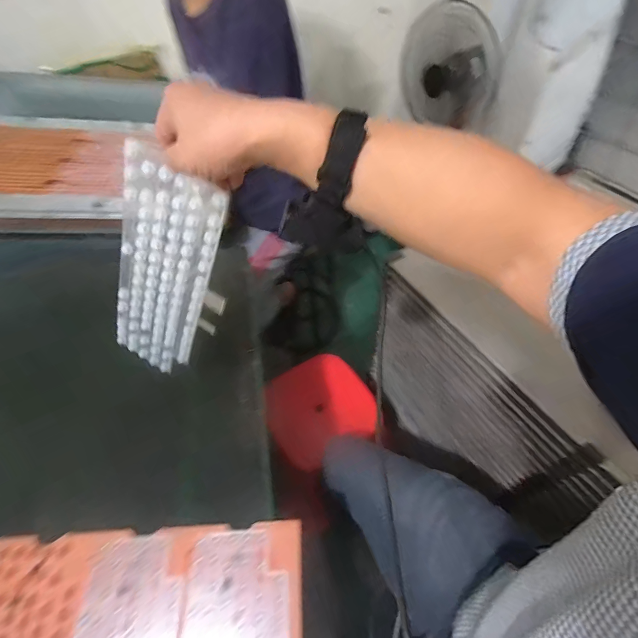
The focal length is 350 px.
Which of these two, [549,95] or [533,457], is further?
[549,95]

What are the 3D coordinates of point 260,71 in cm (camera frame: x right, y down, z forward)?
(-12.5, -52.7, 73.5)

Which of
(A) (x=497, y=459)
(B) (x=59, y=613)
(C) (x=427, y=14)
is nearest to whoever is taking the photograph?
(B) (x=59, y=613)

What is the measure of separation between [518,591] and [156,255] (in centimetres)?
46.7

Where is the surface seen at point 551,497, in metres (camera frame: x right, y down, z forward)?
(0.406, 0.312, 0.604)

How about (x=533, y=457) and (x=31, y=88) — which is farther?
(x=31, y=88)

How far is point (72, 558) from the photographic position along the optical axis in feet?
1.407

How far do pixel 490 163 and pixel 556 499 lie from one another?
24.75 inches

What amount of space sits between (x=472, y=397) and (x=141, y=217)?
0.649 m

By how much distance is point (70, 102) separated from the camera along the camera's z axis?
1.177m

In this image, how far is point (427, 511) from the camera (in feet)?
1.657

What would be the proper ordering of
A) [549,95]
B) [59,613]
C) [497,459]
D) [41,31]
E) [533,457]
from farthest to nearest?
[41,31]
[549,95]
[497,459]
[533,457]
[59,613]

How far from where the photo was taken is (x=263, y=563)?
0.414 metres

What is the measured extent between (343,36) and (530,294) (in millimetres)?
1569

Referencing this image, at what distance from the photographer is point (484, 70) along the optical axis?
1.102m

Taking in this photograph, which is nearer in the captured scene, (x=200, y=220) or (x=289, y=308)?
(x=200, y=220)

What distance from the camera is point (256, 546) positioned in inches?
16.64

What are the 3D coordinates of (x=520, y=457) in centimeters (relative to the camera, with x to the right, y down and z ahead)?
(37.1, 25.5, 63.6)

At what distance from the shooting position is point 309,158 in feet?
0.833

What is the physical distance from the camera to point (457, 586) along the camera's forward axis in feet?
1.397

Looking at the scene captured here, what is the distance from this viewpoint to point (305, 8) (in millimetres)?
1303

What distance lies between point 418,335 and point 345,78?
1.275 meters

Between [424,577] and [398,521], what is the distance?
77 mm
